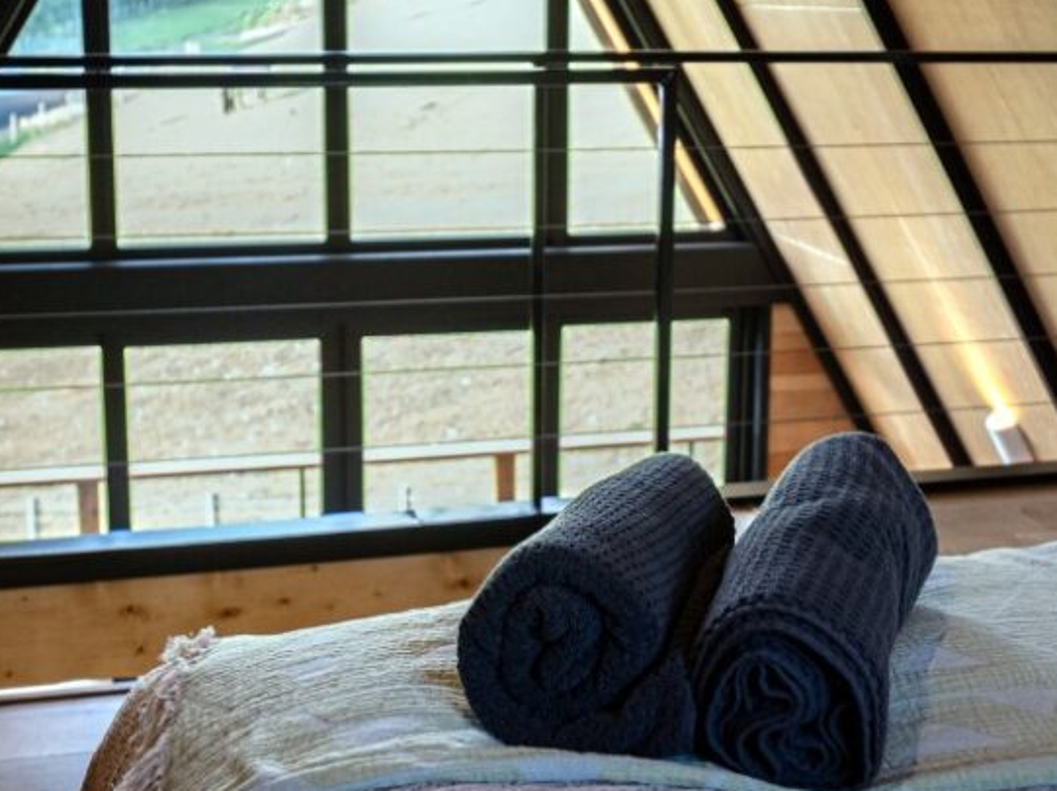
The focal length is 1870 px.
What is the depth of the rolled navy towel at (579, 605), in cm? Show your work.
Edges: (649, 456), (647, 759)
True size ≈ 22.8 cm
Size in the image = sqrt((649 - 647)^2 + (759 - 456)^2) = 303 px
Distance = focal length * true size / size in the image = 1870 * 22.8 / 303 = 140.7 cm
